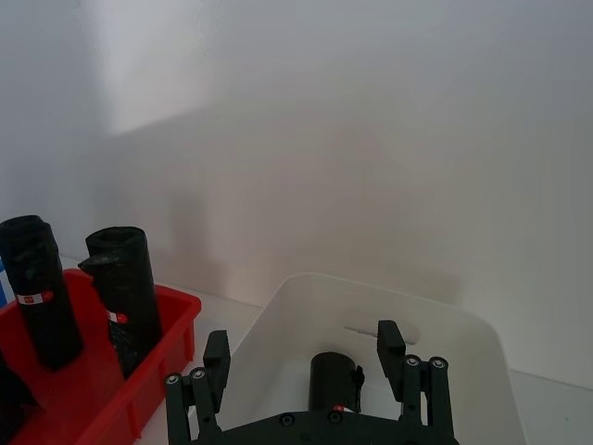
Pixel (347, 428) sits 110 mm from the camera.
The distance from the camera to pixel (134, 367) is 344 mm.
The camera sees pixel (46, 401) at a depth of 347 mm.
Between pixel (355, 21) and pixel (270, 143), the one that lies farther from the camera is pixel (270, 143).
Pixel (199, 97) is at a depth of 401 mm.
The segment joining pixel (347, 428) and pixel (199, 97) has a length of 374 mm.
